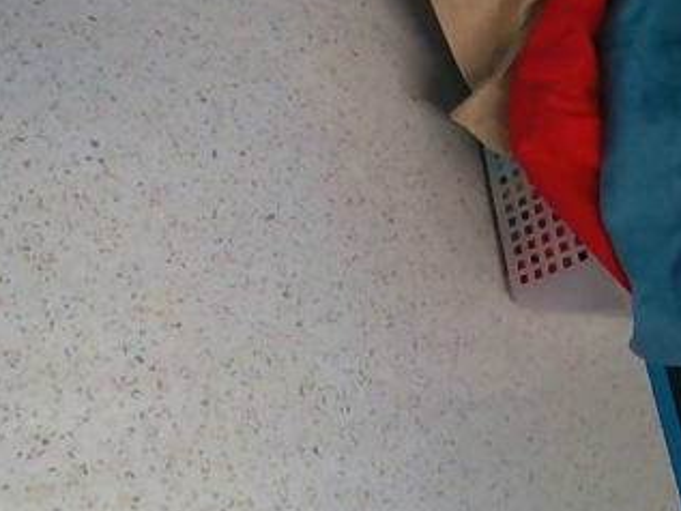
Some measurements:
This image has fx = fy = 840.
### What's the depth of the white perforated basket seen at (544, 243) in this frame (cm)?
Roughly 57.1cm from the viewpoint.

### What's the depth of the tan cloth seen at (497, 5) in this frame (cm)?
Roughly 54.4cm from the viewpoint.

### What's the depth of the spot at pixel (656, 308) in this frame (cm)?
Roughly 49.3cm from the viewpoint.

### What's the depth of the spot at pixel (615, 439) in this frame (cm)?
Roughly 64.9cm from the viewpoint.

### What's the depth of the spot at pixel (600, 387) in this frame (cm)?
Roughly 65.6cm from the viewpoint.

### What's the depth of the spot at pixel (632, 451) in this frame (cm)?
Roughly 66.1cm from the viewpoint.

